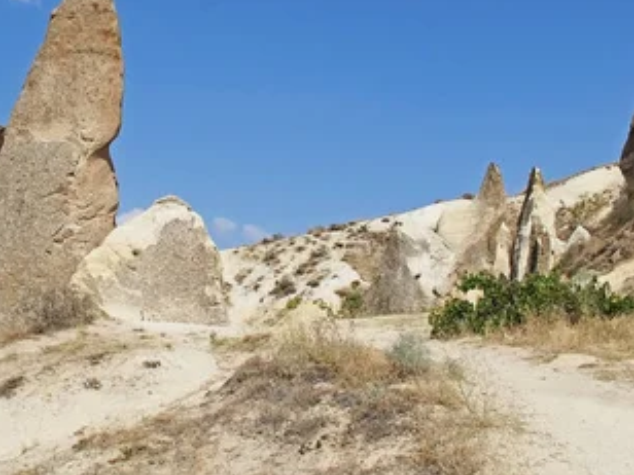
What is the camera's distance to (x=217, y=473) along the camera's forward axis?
7559 mm

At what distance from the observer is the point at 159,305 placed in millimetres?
14343

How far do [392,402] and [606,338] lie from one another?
12.3 ft

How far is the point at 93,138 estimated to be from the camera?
14520 millimetres

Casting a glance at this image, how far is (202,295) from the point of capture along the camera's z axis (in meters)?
14.6

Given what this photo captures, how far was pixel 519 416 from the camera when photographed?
7672 millimetres

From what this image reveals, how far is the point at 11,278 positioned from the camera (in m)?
14.1

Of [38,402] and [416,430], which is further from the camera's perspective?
[38,402]

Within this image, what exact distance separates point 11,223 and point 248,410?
687 centimetres

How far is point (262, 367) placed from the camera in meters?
9.44

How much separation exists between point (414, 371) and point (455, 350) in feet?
8.86

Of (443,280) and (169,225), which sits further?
(443,280)

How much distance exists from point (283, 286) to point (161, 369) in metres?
18.1

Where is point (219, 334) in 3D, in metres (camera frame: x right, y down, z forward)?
(-1.20, 1.18, 13.32)

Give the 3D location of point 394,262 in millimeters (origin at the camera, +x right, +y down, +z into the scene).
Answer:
(1371, 436, 19832)

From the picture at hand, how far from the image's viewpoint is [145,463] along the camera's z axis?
26.3 ft

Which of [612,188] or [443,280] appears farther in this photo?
[612,188]

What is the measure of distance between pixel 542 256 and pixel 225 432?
12849 millimetres

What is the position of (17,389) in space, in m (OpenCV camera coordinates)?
(-2.98, 1.52, 10.74)

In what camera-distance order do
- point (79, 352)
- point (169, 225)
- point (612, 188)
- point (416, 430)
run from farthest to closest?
point (612, 188)
point (169, 225)
point (79, 352)
point (416, 430)

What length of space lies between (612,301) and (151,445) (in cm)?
584

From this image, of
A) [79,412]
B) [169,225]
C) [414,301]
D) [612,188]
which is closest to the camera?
[79,412]

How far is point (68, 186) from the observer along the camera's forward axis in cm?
1431
